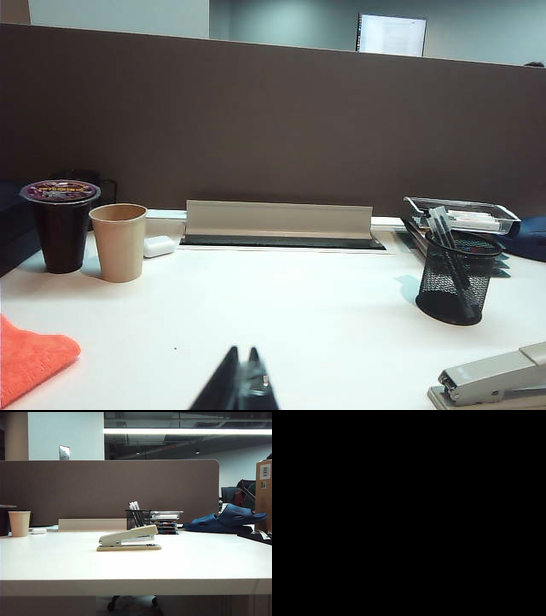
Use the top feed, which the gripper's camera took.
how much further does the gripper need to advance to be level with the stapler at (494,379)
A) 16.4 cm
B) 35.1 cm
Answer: A) 16.4 cm
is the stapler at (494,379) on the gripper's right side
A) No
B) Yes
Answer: B) Yes
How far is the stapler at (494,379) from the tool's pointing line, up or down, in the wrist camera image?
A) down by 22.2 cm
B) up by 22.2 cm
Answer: A) down by 22.2 cm
